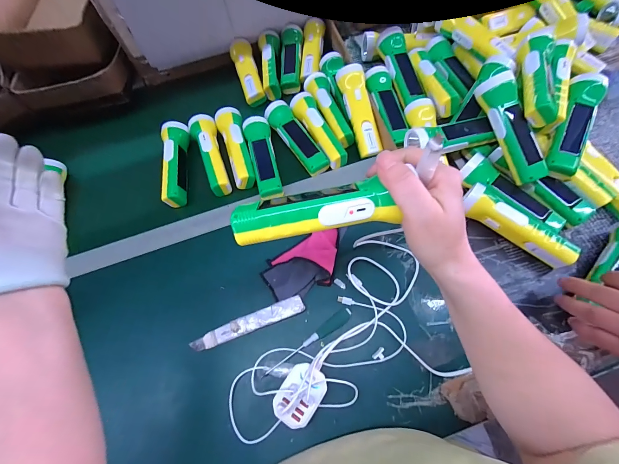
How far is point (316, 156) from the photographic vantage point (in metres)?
0.536

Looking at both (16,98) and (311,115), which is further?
(16,98)

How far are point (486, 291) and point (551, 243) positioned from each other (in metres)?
0.250

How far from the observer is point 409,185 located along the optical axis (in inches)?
8.99

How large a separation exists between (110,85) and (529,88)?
79.1 centimetres

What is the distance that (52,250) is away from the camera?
27.2cm

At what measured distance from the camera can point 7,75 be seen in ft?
2.028

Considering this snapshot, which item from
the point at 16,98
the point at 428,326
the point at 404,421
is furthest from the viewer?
the point at 16,98

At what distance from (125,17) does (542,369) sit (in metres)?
0.850

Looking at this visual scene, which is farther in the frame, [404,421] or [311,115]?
[311,115]

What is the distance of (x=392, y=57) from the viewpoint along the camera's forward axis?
557 mm

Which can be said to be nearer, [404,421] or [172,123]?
[404,421]

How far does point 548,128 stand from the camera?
0.461 meters

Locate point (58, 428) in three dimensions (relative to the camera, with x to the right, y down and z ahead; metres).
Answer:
(-0.197, 0.154, 0.229)

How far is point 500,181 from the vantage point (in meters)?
0.477

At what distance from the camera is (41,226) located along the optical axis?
10.49 inches

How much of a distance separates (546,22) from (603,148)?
27.8 centimetres

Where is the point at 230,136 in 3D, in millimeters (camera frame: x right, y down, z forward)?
(-149, -182, 551)

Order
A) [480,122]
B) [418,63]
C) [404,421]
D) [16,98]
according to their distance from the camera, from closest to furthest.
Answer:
1. [404,421]
2. [480,122]
3. [418,63]
4. [16,98]

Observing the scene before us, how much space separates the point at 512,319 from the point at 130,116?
0.792 m

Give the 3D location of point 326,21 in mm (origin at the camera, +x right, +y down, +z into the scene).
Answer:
(40, -497, 685)

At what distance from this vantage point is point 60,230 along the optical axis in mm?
284

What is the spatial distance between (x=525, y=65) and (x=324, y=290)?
0.478 metres
